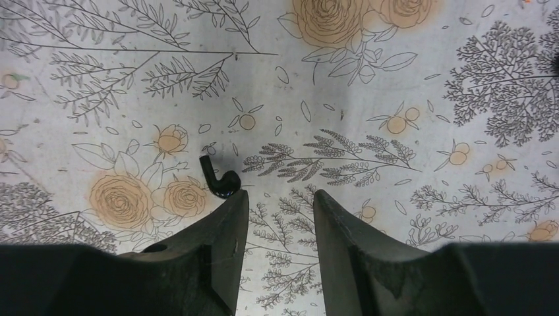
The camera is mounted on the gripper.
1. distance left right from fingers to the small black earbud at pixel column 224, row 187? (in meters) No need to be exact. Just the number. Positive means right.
-0.03
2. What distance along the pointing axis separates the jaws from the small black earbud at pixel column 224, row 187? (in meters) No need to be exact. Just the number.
0.02
